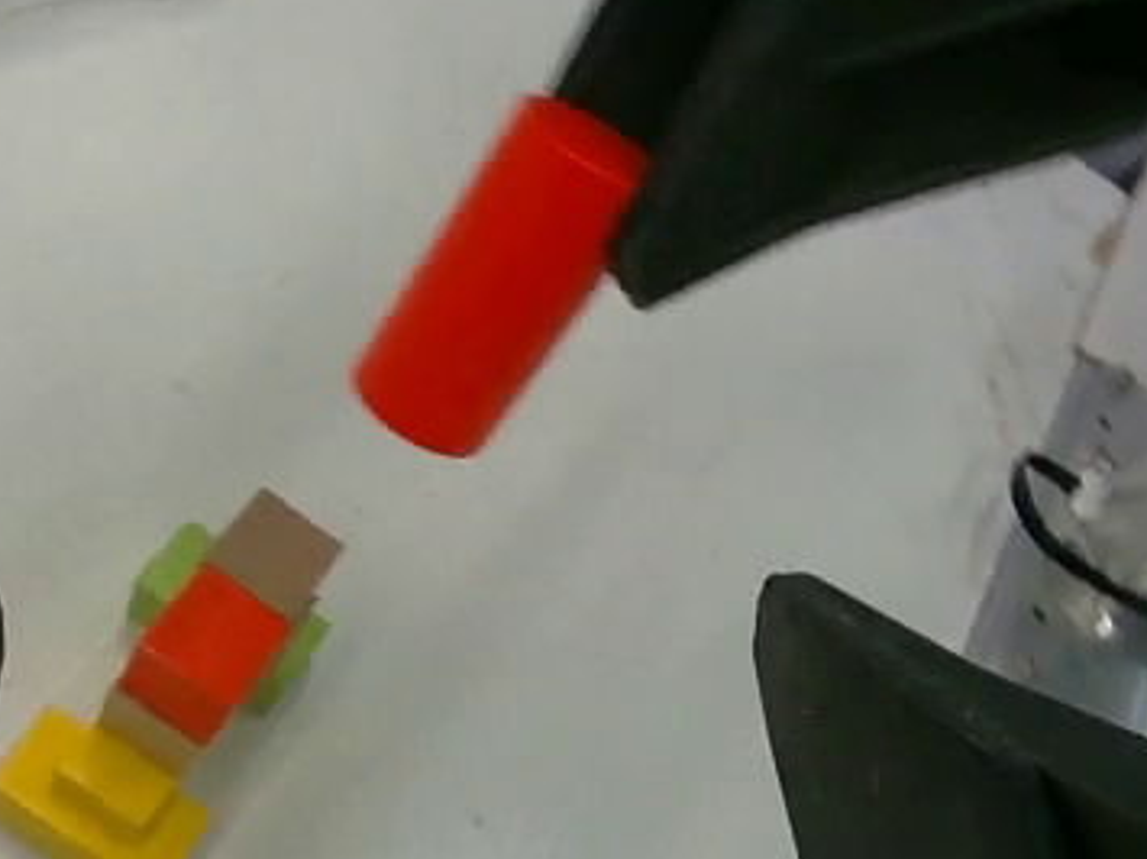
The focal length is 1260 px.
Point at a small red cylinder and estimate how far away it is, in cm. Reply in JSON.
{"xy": [512, 269], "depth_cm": 19.3}
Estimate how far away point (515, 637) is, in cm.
40.4
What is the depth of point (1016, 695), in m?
0.102
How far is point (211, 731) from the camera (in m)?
0.279
